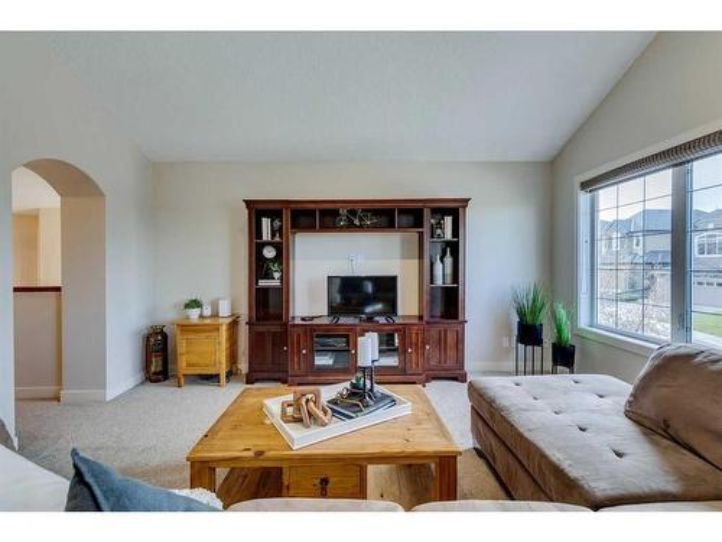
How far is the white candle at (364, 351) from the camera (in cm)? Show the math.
Endpoints: (364, 335), (364, 367)
True span ≈ 17.0 cm
Apparent span = 367 − 335 = 32 px
Focal length ≈ 370 px
Depth = focal length × true span / apparent span = 370 × 17.0 / 32 = 196.6 cm
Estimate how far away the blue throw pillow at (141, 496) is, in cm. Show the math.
Endpoints: (64, 505), (222, 504)
True span ≈ 29.8 cm
Apparent span = √((222 − 64)² + (505 − 504)²) = 158 px
Depth = focal length × true span / apparent span = 370 × 29.8 / 158 = 69.8 cm
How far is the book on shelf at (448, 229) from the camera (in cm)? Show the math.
Endpoints: (448, 215), (448, 239)
True span ≈ 27.0 cm
Apparent span = 239 − 215 = 24 px
Depth = focal length × true span / apparent span = 370 × 27.0 / 24 = 416.2 cm
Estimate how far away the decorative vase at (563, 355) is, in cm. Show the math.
Endpoints: (554, 341), (554, 373)
True span ≈ 31.3 cm
Apparent span = 373 − 341 = 32 px
Depth = focal length × true span / apparent span = 370 × 31.3 / 32 = 361.9 cm
